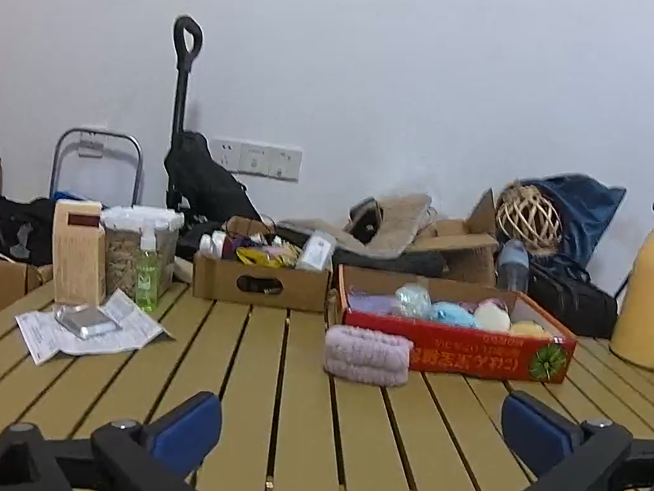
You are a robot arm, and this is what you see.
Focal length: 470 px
Query: Is the breadth of the lilac plush at column 367, row 356 smaller than 29 mm?
Result: nope
Query: How long would the lilac plush at column 367, row 356 be if I held it up to a ruler? Use mm.
Result: 95 mm
Query: The red cardboard box at column 444, row 348 and the wicker ball at column 528, row 217: which one is nearer to the camera?
Result: the red cardboard box
Query: Q: distance between the red cardboard box at column 444, row 348 and the wicker ball at column 528, row 217? Use mm.
Result: 771 mm
